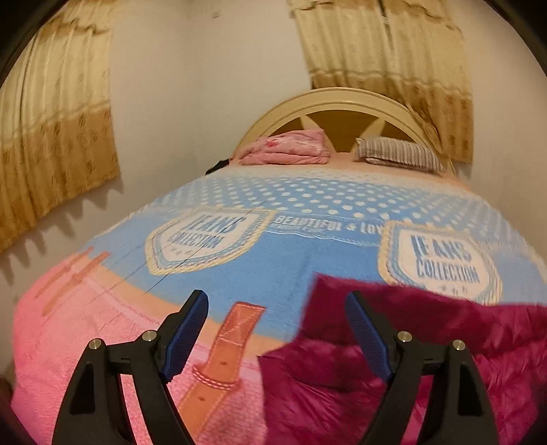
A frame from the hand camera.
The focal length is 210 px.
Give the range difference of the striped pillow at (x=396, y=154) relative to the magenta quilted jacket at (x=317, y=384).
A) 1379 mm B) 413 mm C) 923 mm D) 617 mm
C

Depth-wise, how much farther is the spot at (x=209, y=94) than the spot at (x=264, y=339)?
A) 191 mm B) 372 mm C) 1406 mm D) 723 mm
C

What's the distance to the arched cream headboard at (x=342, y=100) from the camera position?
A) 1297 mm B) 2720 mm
A

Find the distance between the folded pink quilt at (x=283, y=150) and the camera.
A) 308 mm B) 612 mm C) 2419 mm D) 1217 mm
D

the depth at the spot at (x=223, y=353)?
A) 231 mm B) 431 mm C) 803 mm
A

